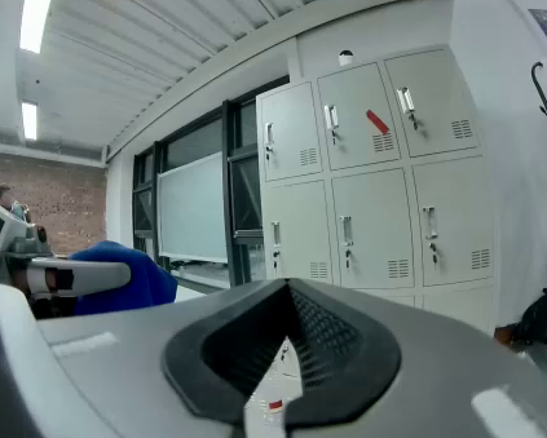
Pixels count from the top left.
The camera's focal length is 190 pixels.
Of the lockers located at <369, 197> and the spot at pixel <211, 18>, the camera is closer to the lockers located at <369, 197>.
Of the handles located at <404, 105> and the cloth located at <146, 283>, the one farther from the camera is the handles.
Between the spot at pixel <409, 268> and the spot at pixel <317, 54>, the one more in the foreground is the spot at pixel <409, 268>.
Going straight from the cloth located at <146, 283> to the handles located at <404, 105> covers 83 cm.
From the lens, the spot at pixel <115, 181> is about 319 cm away.
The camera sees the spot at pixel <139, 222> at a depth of 321 cm.
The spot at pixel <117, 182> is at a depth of 315 cm.
